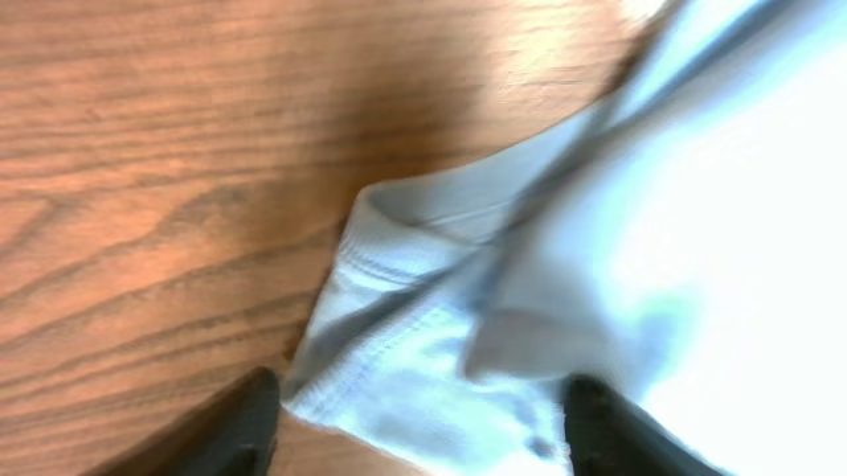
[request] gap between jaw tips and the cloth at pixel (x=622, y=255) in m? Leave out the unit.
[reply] 0.070
